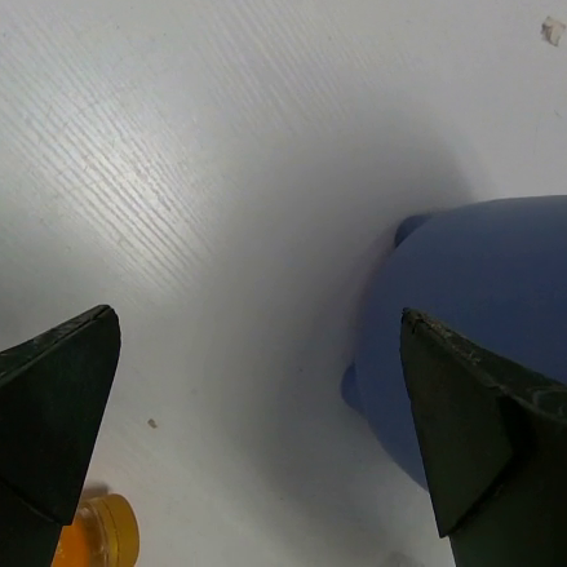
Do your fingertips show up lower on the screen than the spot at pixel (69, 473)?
no
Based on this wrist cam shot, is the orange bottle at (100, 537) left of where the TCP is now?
yes
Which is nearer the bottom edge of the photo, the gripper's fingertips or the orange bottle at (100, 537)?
the orange bottle at (100, 537)
